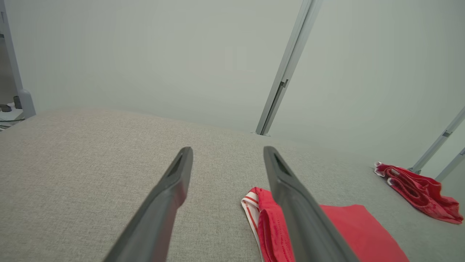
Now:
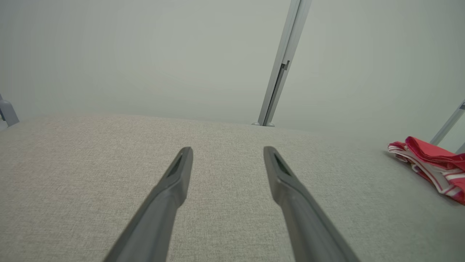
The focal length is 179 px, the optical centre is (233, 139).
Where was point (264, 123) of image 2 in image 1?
[261, 133]
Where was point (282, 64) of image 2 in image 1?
[281, 82]
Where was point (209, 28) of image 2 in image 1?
[220, 45]
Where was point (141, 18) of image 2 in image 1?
[161, 30]
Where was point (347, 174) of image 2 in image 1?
[327, 180]
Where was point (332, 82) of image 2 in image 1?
[326, 101]
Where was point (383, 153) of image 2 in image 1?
[363, 167]
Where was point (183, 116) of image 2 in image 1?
[187, 120]
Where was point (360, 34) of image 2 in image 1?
[352, 61]
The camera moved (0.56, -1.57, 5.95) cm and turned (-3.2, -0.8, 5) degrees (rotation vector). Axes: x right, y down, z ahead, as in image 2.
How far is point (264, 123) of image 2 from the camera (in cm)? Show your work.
Same point in image 1: (261, 133)
Lens distortion: small
With the camera's turn undone = (261, 133) rotated by (3.2, 0.8, -5) degrees = (263, 120)
Disparity in y = 120 - 123 = -3 px, too small to triangulate
Depth by eye: about 80.5 cm
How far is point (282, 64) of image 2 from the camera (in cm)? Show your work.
Same point in image 1: (281, 82)
Lens distortion: small
With the camera's turn undone = (281, 82) rotated by (3.2, 0.8, -5) degrees = (279, 66)
Disparity in x = 279 - 282 = -3 px, too small to triangulate
Depth by eye: about 67.5 cm
